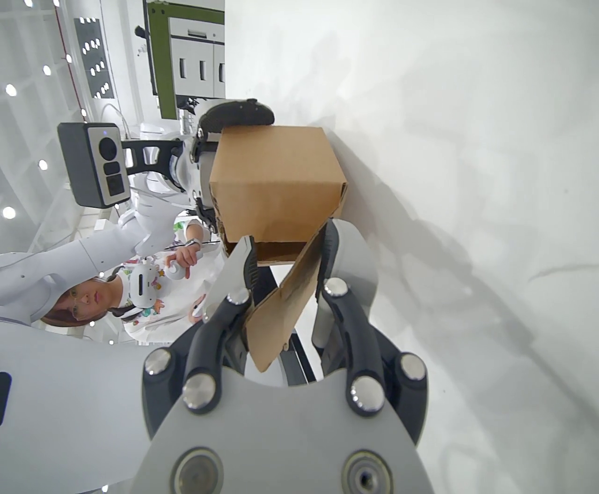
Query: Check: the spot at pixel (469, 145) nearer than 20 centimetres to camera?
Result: yes
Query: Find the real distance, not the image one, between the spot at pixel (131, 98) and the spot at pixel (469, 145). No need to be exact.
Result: 688 centimetres
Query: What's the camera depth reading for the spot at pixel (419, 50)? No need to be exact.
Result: 10 centimetres
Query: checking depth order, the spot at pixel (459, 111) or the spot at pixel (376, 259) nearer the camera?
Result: the spot at pixel (459, 111)
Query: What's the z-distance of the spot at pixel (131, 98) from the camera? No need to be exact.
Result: 492 centimetres
